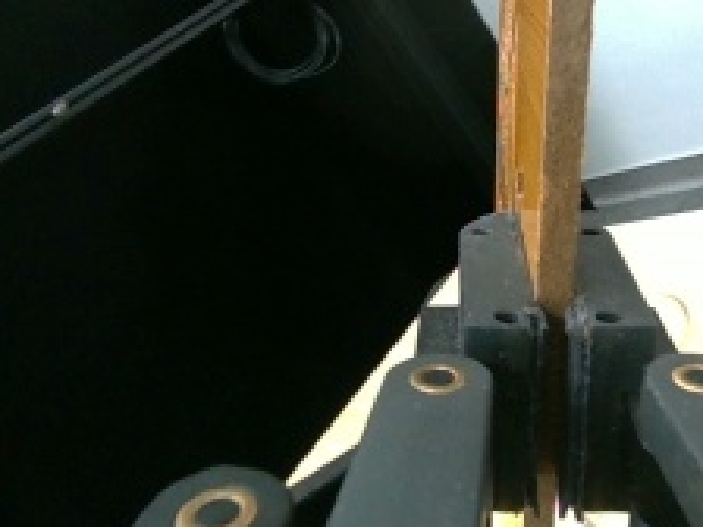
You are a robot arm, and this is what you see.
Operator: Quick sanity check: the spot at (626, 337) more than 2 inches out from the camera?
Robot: yes
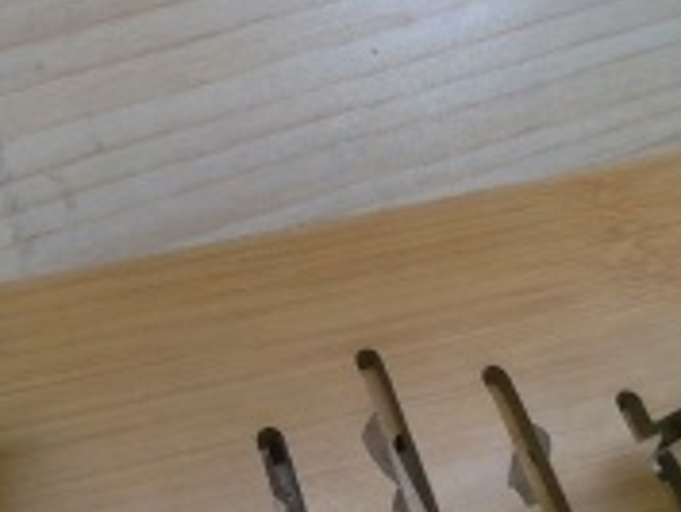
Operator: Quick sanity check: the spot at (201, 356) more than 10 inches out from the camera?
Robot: no
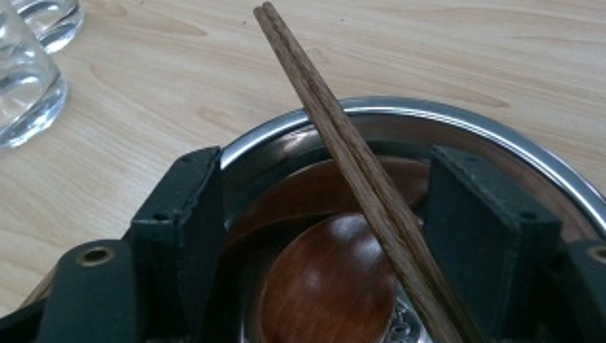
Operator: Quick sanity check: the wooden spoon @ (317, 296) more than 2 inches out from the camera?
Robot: yes
